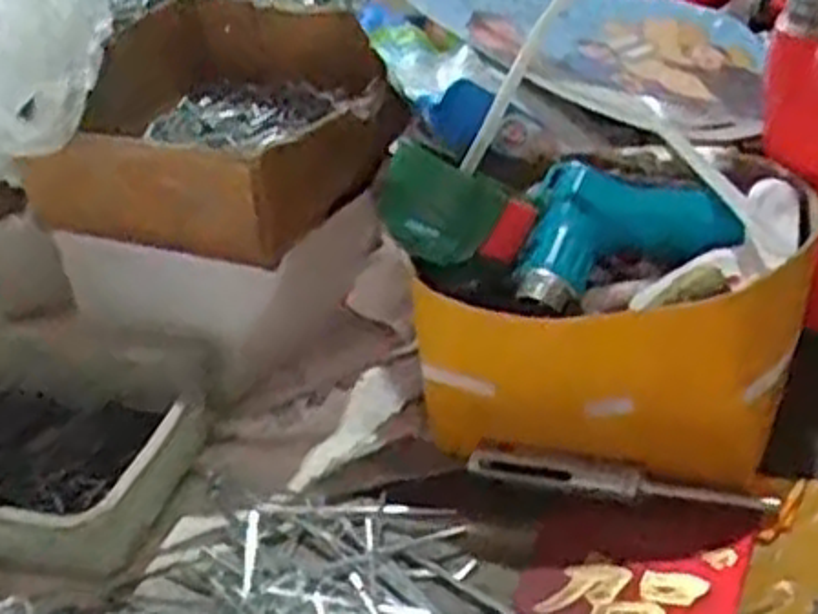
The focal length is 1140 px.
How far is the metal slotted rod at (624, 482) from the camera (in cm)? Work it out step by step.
Opposite edges: (468, 459), (781, 505)
Real size ≈ 14.0 cm
Size in pixels = √((781 − 468)² + (505 − 459)²) = 316 px
Distance from the camera = focal length × real size / size in pixels = 1140 × 14.0 / 316 = 50.5 cm
